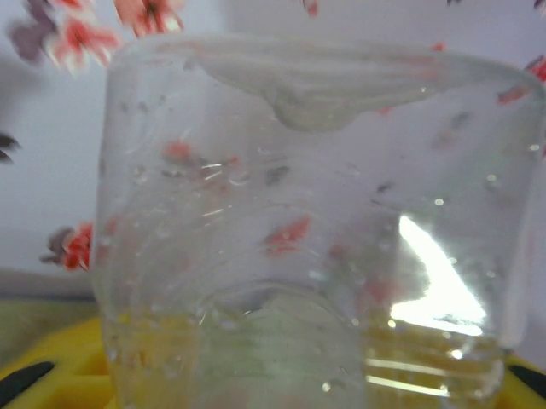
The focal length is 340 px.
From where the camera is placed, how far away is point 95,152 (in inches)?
14.22

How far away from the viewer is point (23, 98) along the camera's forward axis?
0.298 metres

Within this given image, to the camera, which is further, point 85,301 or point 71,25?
point 85,301

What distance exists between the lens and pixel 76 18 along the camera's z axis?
0.891ft

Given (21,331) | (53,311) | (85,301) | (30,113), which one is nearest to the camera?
(30,113)

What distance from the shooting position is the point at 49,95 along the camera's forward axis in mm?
304

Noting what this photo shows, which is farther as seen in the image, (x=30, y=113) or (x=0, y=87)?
(x=30, y=113)

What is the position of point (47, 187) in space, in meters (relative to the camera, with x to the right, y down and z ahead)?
(-0.251, -0.019, 0.369)

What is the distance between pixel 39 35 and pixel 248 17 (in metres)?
0.181

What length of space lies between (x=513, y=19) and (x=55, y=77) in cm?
57.8

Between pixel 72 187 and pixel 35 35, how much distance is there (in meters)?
0.167

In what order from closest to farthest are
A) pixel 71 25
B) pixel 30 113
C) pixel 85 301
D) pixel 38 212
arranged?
pixel 71 25, pixel 30 113, pixel 38 212, pixel 85 301

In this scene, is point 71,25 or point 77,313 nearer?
point 71,25

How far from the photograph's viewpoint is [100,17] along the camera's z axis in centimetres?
27.8

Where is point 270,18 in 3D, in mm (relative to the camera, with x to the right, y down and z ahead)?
(-2, -187, 335)

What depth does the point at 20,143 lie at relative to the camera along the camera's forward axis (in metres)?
0.324

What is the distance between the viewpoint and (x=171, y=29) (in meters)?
0.306

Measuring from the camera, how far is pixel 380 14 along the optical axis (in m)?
0.381

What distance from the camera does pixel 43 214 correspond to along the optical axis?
39.1cm

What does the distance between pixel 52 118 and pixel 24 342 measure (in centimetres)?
29.6

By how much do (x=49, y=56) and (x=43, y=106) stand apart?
0.049 metres

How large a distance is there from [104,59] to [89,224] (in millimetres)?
220

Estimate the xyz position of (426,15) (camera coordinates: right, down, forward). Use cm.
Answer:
(18.8, -23.2, 40.8)
